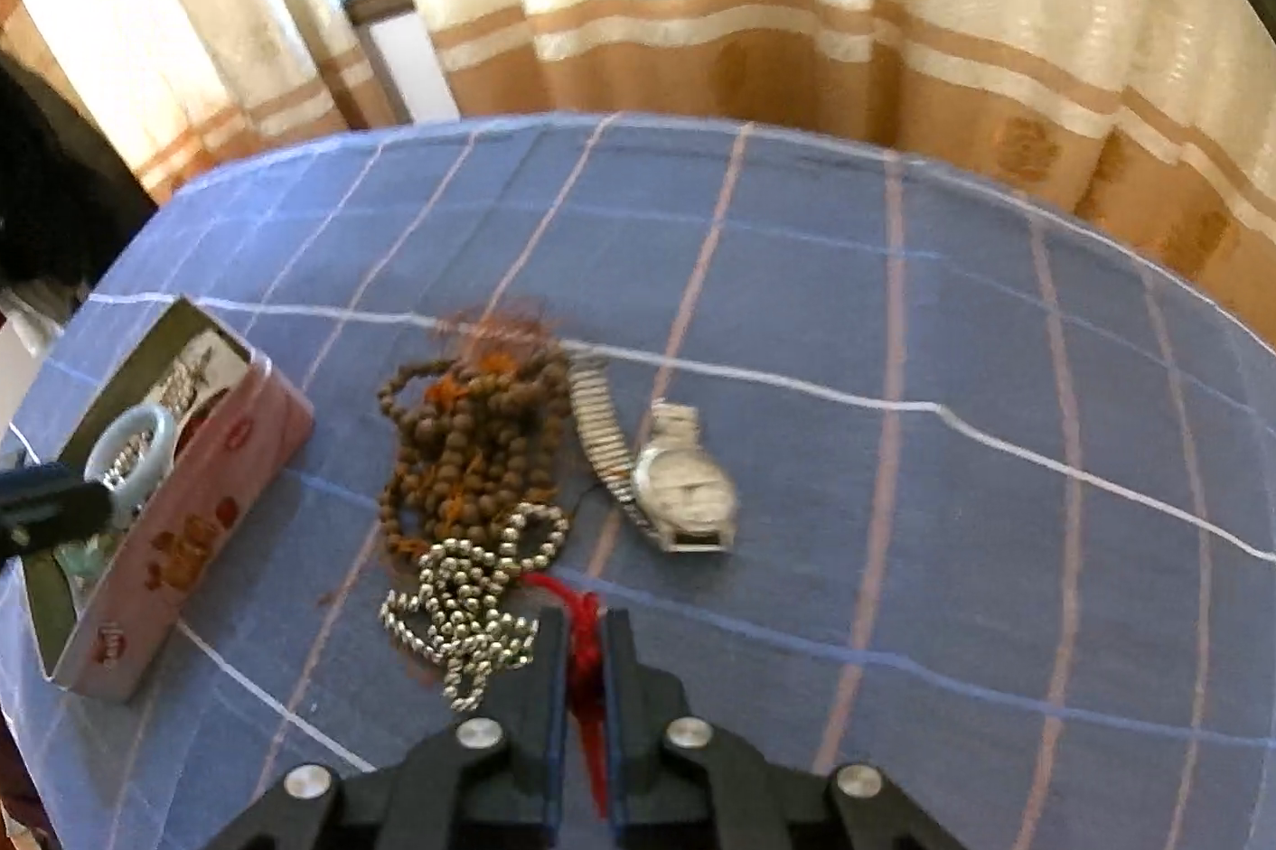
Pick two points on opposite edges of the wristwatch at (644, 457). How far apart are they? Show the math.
True span ≈ 3.9 cm
Opposite edges: (601, 479), (699, 430)
Apparent span = √((699 − 601)² + (479 − 430)²) = 110 px
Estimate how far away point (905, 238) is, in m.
0.21
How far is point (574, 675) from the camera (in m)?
0.11
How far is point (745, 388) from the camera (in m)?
0.20
